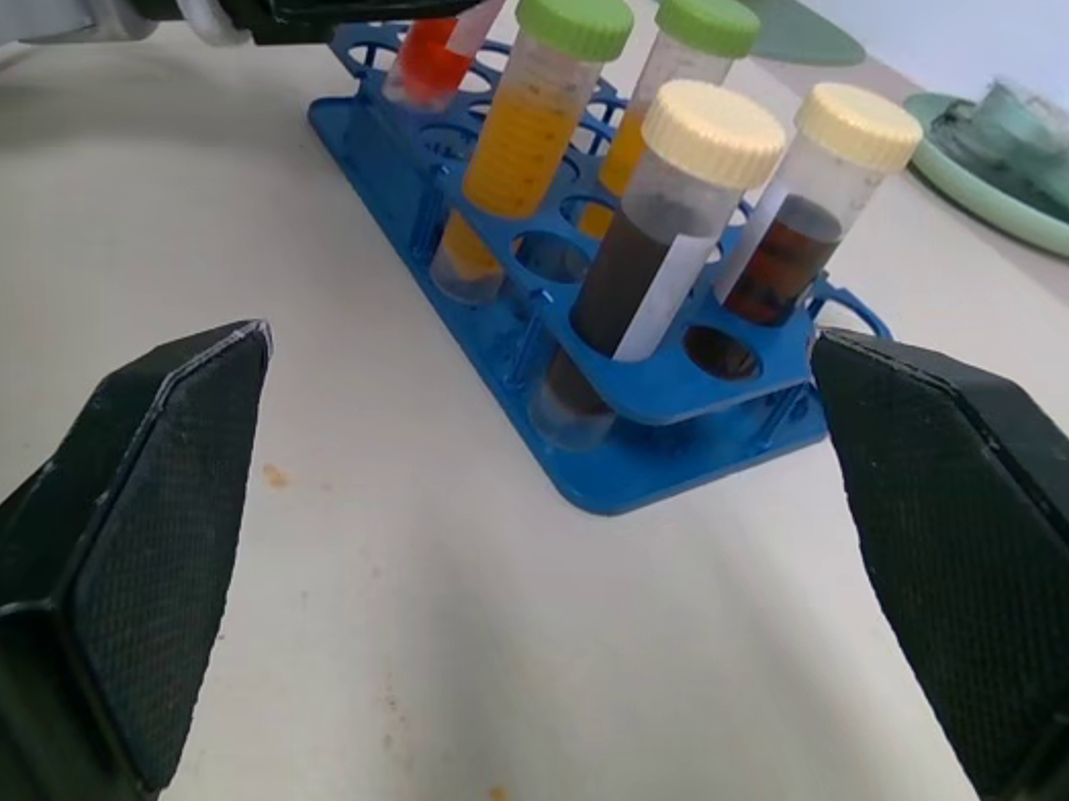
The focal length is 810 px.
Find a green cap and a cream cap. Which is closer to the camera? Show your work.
Green cap: pixel (569, 11), depth: about 23.8 cm
Cream cap: pixel (718, 137), depth: about 19.4 cm
Comparison: 19.4 < 23.8
Answer: cream cap
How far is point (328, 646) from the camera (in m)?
0.19
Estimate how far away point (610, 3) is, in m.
0.25
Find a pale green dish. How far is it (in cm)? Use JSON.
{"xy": [959, 184], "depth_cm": 50.8}
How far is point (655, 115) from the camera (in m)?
0.20
